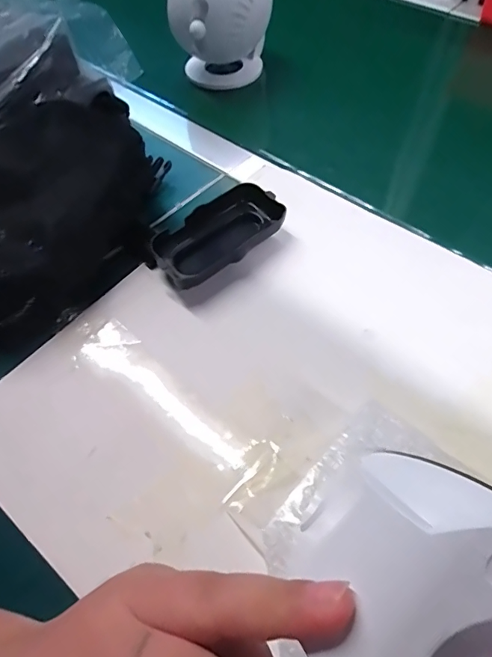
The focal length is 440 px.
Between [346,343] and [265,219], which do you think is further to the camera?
[265,219]

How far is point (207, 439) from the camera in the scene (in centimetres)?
28.4

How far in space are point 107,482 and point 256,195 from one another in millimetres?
250

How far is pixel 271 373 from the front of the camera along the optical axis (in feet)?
1.004

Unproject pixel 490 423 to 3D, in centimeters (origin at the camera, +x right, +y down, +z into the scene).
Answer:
(15.9, 6.2, 28.5)

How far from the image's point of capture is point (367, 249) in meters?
0.353

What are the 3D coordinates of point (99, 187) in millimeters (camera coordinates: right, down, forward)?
(-122, -117, 364)

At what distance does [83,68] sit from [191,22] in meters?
0.122

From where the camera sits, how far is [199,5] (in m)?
0.437

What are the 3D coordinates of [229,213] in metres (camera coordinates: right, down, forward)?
(-0.014, -0.096, 0.369)

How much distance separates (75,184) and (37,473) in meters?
0.215

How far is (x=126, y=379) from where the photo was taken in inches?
12.18

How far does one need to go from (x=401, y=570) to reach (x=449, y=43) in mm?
770

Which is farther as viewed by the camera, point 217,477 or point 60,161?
point 60,161

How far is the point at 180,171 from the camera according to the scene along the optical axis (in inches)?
16.71

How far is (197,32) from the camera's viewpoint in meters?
0.446

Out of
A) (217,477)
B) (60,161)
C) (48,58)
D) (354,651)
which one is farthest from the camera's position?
(48,58)

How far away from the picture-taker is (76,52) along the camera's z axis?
40.3 cm

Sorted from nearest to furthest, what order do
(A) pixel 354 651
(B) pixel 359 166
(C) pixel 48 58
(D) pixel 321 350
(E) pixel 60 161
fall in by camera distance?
(A) pixel 354 651, (D) pixel 321 350, (E) pixel 60 161, (C) pixel 48 58, (B) pixel 359 166

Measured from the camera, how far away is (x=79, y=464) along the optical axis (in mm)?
277

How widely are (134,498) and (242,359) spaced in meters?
0.114

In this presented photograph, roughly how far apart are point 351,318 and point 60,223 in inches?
9.08
